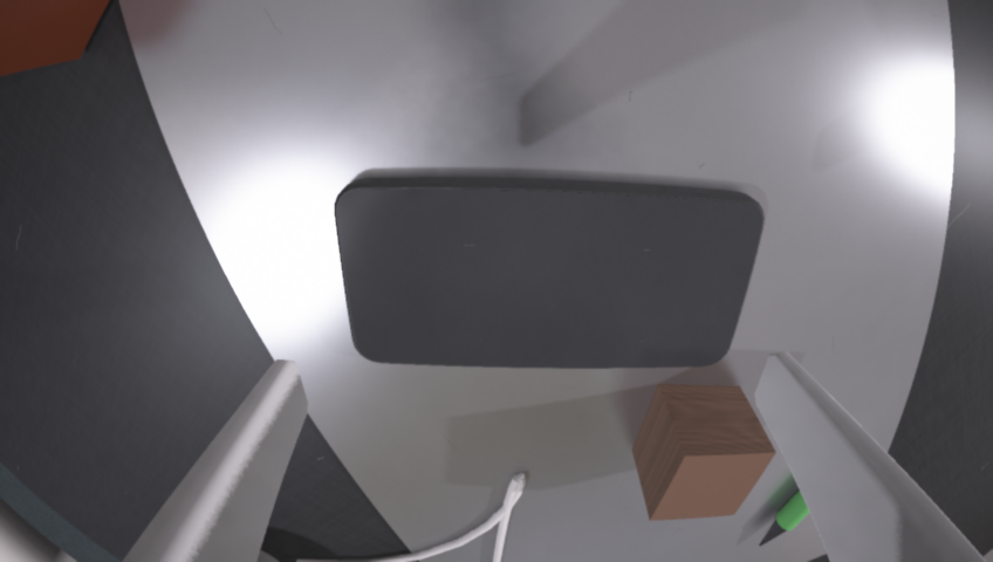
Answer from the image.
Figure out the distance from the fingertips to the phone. Something like 0.07 metres.
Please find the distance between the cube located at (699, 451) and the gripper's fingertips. The fingertips are 0.10 metres from the cube located at (699, 451).
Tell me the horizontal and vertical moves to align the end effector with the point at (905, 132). That's 0.16 metres right and 0.05 metres up.
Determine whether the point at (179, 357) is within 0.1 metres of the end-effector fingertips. no
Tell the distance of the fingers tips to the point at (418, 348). About 0.09 metres.
